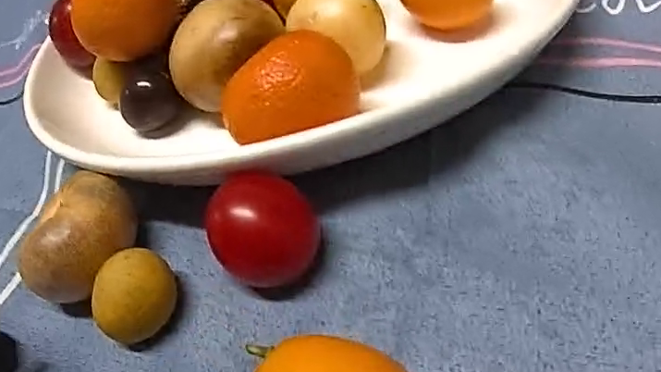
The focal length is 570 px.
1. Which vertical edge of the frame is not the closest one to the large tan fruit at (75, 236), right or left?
right
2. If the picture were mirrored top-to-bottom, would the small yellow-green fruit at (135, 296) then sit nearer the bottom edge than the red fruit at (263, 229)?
no
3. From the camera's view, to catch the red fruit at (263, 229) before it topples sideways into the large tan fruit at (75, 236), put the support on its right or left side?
left
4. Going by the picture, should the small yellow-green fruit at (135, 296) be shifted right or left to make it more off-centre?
left
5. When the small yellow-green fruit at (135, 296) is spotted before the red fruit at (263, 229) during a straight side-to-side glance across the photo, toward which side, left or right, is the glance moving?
right
